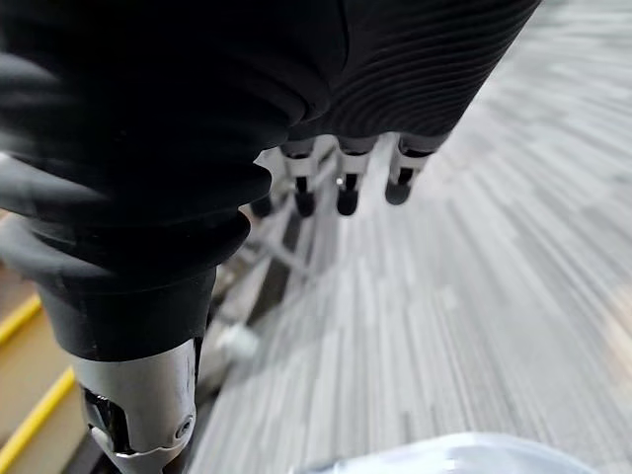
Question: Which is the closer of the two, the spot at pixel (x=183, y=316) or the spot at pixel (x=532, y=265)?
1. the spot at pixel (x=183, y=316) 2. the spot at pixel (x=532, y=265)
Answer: 1

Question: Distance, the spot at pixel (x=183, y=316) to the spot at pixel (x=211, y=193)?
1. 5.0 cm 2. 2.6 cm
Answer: 2

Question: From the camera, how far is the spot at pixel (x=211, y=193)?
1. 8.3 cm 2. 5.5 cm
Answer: 2

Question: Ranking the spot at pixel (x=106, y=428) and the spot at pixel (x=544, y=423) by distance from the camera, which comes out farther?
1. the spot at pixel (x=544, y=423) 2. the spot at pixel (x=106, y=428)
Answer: 1

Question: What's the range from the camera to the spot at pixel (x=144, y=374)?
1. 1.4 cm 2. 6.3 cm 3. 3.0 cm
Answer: 2

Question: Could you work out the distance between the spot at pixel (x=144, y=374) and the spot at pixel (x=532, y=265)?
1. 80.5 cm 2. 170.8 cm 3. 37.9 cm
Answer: 1

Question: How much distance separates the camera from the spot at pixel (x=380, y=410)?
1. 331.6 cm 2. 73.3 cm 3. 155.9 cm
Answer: 2

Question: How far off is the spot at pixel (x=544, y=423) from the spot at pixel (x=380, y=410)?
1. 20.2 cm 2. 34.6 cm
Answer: 2

